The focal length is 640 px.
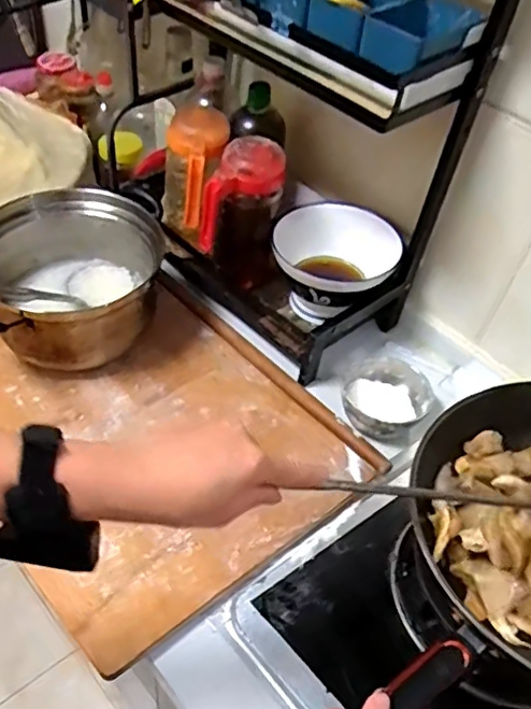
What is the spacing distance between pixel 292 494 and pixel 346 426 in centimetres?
13.2

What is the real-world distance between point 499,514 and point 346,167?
671 millimetres

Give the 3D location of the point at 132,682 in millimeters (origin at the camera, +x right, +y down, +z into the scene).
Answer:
(-300, 745, 1324)

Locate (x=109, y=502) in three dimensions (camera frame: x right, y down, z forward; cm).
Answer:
(-9.8, 9.3, 38.2)

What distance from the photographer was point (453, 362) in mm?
970

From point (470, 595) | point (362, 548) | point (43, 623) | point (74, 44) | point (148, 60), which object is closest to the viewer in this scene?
point (470, 595)

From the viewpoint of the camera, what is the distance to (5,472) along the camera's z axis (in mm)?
358

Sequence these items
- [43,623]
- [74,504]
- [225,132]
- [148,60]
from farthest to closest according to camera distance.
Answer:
[43,623]
[148,60]
[225,132]
[74,504]

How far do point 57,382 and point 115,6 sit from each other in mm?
490

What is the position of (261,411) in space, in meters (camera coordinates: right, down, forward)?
(-0.007, 0.078, 0.830)

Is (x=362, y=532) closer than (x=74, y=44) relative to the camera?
Yes

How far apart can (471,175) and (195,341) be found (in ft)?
1.318

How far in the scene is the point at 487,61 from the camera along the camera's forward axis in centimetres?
73.6

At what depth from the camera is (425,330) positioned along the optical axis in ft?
3.241

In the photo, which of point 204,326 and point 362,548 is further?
point 204,326

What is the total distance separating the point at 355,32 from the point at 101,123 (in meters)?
0.529

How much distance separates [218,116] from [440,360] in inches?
18.53

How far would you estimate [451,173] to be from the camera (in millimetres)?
824

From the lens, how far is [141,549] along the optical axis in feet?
2.199

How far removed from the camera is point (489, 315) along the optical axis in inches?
36.12

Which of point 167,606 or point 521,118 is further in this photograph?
point 521,118

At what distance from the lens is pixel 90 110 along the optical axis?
3.655 feet

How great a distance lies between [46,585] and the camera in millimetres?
625
